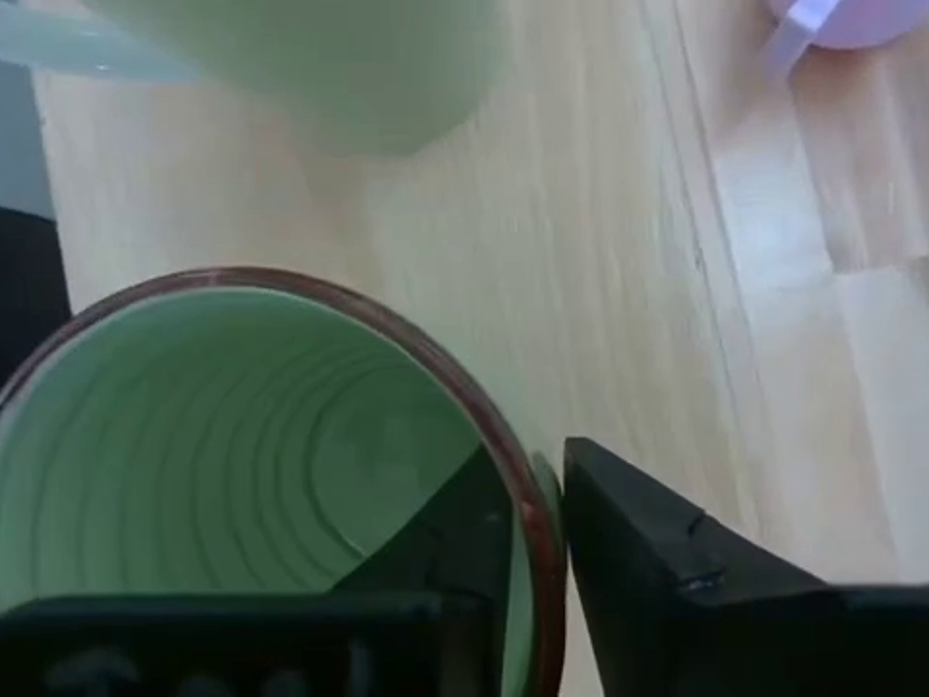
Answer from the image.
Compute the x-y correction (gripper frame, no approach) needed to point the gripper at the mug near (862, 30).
Right by 16.8 centimeters, then up by 9.4 centimeters

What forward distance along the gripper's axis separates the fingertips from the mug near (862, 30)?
22.5 centimeters

